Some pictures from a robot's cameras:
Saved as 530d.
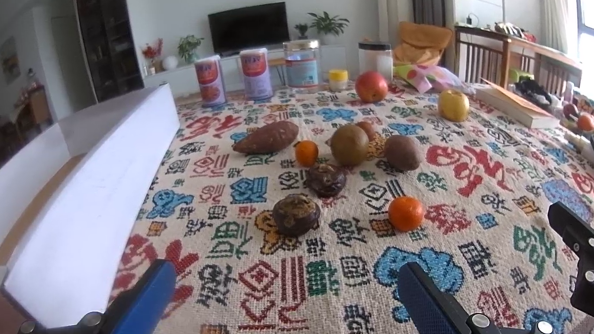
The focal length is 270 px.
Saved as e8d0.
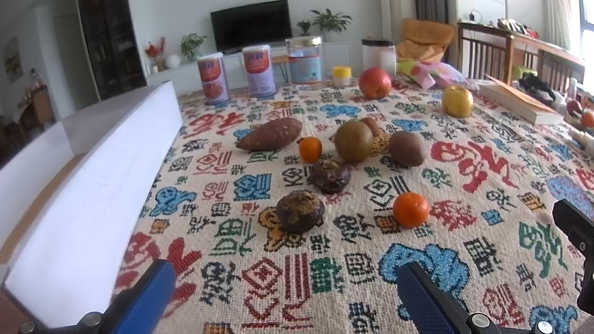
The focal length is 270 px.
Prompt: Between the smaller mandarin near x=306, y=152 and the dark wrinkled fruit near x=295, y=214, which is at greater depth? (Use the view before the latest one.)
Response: The smaller mandarin.

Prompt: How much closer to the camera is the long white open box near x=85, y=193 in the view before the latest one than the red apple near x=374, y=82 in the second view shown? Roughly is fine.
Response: 29 cm.

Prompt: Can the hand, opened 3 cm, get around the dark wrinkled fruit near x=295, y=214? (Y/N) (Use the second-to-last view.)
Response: N.

